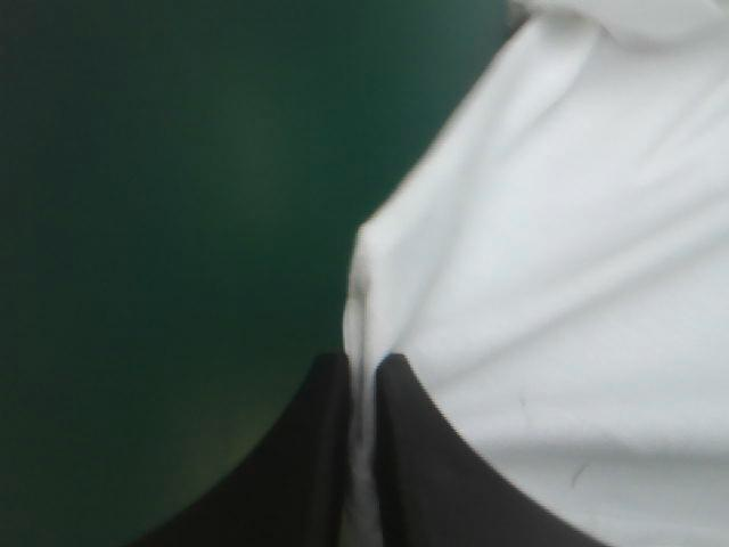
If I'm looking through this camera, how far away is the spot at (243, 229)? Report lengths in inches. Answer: About 12.8 inches
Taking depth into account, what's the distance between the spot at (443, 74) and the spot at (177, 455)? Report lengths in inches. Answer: About 10.1 inches
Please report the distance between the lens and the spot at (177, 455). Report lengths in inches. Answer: About 12.1 inches
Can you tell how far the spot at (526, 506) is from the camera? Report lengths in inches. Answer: About 2.6 inches
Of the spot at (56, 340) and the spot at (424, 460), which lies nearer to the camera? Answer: The spot at (424, 460)
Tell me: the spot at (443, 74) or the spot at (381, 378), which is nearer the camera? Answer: The spot at (381, 378)
